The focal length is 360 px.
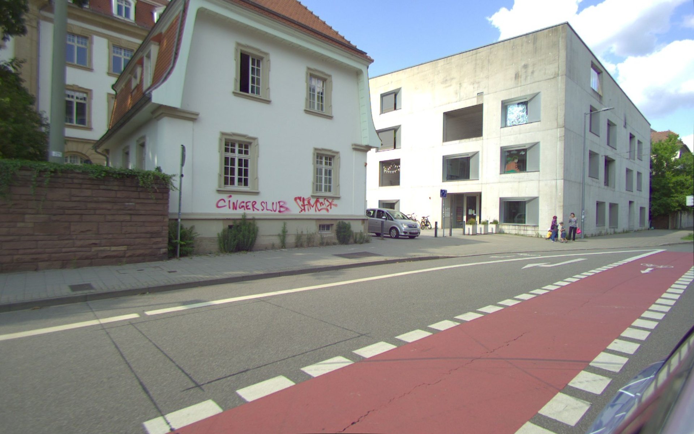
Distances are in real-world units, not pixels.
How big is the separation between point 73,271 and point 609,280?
1256 cm

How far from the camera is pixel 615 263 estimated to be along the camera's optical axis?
11404 mm

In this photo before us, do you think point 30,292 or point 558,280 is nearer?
point 30,292

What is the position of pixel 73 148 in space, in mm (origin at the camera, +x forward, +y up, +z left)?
(26392, 4572, 19789)

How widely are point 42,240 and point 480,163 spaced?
86.2ft

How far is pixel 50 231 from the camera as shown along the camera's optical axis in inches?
331

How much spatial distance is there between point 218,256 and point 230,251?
32.5 inches

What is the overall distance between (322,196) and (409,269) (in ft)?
19.2

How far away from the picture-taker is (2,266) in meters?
7.88

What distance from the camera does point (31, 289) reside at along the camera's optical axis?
6.61 m

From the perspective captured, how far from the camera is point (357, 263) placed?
10838 mm

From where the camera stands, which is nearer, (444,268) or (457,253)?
(444,268)

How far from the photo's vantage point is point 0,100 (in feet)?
35.6

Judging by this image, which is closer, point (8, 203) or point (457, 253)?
point (8, 203)

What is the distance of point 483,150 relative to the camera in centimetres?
2852

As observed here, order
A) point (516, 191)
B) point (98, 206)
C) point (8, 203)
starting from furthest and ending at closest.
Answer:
point (516, 191) > point (98, 206) > point (8, 203)

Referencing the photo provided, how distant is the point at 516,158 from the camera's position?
26047 millimetres

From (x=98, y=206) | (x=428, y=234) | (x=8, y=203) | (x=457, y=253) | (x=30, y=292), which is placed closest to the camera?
(x=30, y=292)

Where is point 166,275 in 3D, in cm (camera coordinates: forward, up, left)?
(826, -138, 406)

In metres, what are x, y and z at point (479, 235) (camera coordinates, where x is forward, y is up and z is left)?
(22.13, -1.38, -8.46)

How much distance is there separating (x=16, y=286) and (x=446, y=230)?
24726 millimetres

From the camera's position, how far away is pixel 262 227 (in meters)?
13.0

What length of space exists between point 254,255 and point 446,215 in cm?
2208
